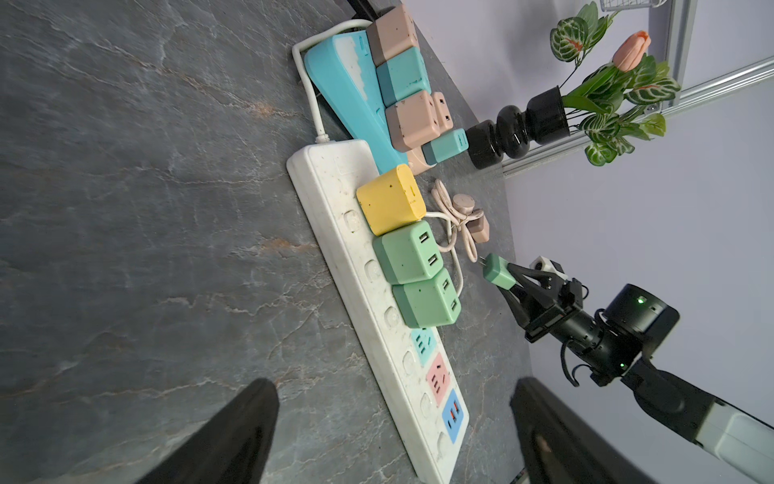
the white power strip depth estimate ... 210 millimetres
the yellow plug horizontal offset from tool tip ... Right 1 millimetre
the yellow plug offset from the jaw tips along pointing direction ... 136 millimetres
TCP line-up move for the white power strip ... Left 47 millimetres and up 38 millimetres
